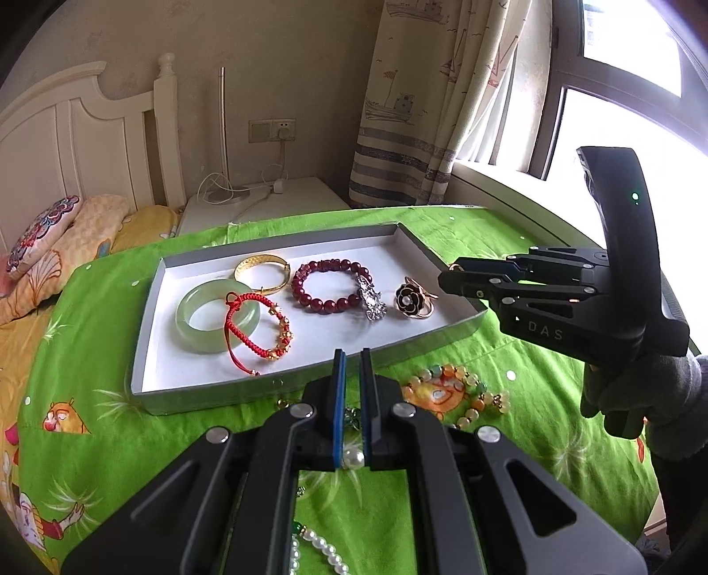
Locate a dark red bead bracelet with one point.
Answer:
[330,285]

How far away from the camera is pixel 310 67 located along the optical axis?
0.728 metres

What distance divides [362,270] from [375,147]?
0.610m

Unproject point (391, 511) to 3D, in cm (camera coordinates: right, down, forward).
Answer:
(2.3, 13.2, 12.2)

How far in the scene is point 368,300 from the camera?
0.243m

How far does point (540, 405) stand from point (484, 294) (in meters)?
0.126

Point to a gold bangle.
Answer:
(261, 274)

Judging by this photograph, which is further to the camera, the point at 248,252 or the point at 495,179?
the point at 495,179

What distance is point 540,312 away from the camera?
0.115 meters

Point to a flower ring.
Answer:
[412, 301]

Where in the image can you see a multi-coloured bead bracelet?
(456, 394)

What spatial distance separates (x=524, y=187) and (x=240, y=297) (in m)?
0.647

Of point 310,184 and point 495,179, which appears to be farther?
point 310,184

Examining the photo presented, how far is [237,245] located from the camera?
0.275 m

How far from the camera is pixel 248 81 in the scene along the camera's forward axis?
0.683 meters

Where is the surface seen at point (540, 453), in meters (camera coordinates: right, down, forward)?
(0.145, 0.126, 0.145)

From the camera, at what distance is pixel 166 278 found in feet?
0.793

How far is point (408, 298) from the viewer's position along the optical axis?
0.242 metres

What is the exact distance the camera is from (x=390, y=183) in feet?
2.569

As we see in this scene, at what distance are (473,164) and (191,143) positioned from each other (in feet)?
3.023

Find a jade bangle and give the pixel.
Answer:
(217, 316)
